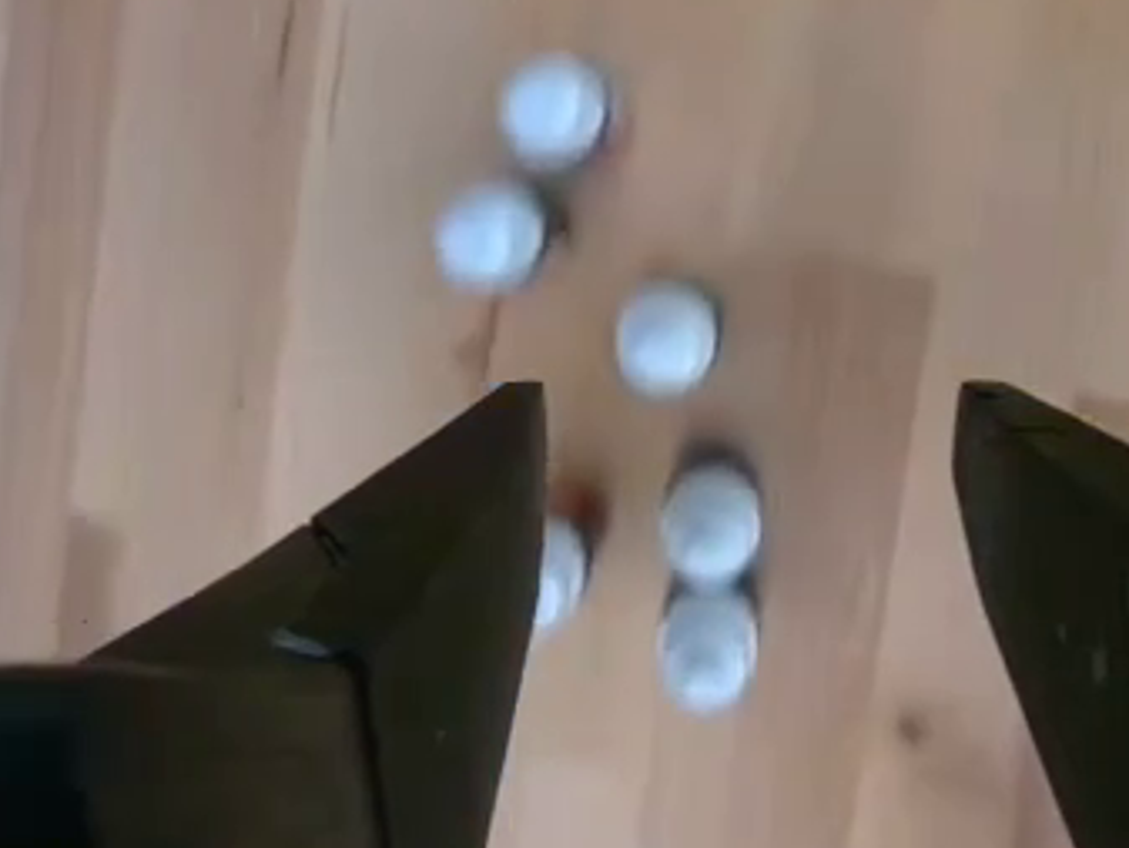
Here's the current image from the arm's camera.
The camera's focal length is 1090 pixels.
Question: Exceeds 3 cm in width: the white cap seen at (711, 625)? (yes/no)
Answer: No

